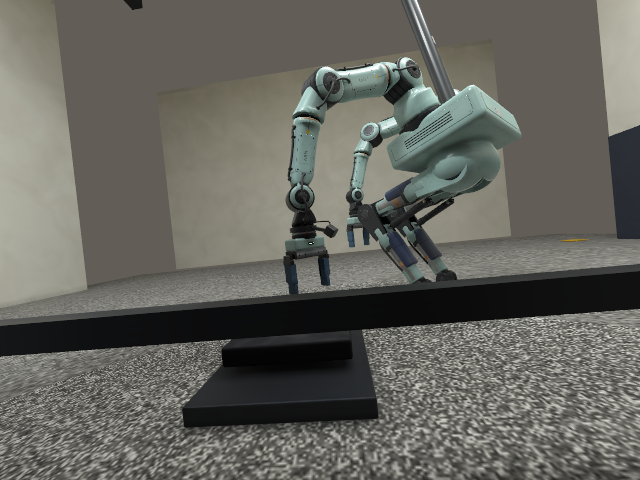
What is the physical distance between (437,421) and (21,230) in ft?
10.759

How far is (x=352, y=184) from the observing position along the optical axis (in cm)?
119.9

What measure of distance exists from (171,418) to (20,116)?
330.0 centimetres

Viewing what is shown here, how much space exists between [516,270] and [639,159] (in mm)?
1806

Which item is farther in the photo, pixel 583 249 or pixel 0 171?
pixel 0 171

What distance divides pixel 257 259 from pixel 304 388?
399.0 centimetres

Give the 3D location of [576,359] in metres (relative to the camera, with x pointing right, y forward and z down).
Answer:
(0.502, 0.510, 0.234)

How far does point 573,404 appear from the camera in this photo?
393 millimetres

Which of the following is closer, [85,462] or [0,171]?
[85,462]

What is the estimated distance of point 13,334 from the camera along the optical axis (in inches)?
13.23

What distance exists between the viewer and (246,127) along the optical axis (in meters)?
4.279

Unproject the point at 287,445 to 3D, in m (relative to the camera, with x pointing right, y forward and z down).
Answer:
(-0.046, 0.372, 0.293)

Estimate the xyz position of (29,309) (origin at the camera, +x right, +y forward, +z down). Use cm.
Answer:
(-202.5, 181.8, 48.4)

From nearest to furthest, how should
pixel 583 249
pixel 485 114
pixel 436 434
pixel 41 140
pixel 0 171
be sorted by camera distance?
pixel 436 434
pixel 485 114
pixel 583 249
pixel 0 171
pixel 41 140

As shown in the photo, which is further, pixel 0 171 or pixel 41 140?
pixel 41 140

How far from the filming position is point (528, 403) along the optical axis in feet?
1.329

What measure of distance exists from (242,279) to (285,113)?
3.116 metres

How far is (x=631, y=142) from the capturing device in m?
2.113

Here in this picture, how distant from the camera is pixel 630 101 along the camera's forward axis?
2099mm

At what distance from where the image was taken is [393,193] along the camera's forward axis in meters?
0.956

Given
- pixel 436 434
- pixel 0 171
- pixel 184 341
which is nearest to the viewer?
pixel 184 341

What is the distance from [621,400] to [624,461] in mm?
141

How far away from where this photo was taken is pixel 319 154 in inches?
165.00
